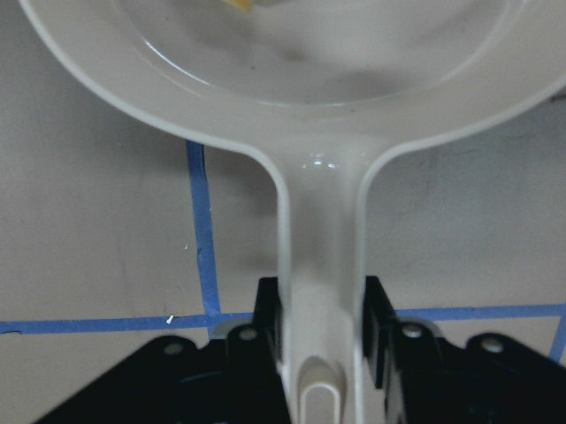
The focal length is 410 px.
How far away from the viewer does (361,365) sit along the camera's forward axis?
0.490 ft

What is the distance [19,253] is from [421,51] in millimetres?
241

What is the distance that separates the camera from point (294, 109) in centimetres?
19.4

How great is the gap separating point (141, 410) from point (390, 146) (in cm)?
10.9

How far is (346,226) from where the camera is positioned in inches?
5.99

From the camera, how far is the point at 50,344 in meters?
0.261

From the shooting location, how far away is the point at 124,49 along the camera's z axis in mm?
175

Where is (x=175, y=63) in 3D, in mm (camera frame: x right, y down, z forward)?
(-53, -68, 191)

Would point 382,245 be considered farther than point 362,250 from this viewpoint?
Yes

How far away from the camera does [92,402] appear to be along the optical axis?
8.6 cm

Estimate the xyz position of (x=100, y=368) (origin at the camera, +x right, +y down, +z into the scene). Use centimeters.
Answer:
(-12.4, 10.4, 27.1)

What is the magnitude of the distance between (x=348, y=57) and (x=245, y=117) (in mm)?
56

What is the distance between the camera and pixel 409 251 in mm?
249

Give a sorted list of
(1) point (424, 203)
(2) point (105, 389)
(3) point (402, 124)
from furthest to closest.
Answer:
(1) point (424, 203) → (3) point (402, 124) → (2) point (105, 389)

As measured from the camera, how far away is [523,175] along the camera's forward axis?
0.770 feet

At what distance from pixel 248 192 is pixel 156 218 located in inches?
2.16

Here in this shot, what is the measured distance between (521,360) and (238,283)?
6.95 inches

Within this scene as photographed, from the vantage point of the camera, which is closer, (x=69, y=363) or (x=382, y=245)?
(x=382, y=245)

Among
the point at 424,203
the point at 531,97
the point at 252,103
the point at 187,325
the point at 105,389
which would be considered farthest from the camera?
the point at 187,325

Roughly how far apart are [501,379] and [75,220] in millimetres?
220

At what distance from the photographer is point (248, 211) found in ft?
0.770

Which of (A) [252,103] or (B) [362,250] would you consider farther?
(A) [252,103]

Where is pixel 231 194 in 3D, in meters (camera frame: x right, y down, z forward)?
(-0.033, -0.008, 0.231)
